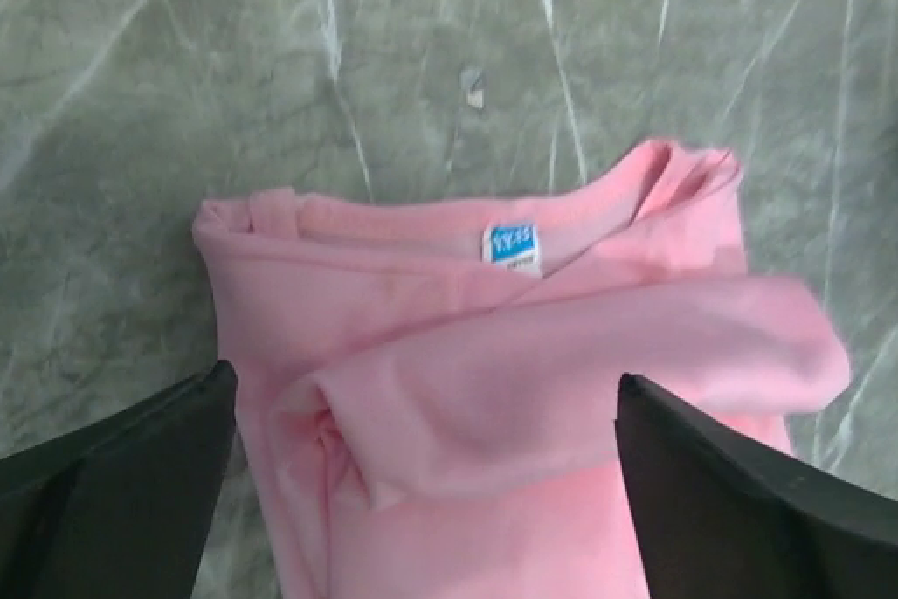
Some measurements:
<question>Find the left/right offset of the pink t-shirt near (507, 407) relative to the tips of the gripper. Roughly is fine. Reply in plain English.</question>
<answer>With respect to the gripper tips, the lateral displacement of the pink t-shirt near (507, 407) is 0.02 metres to the right.</answer>
<question>Ignoring left-right and up-down, how far ahead of the fingers along the gripper's axis is the pink t-shirt near (507, 407)? Roughly is fine. Reply in plain English.</question>
<answer>The axial distance from the jaws to the pink t-shirt near (507, 407) is 0.02 metres.</answer>
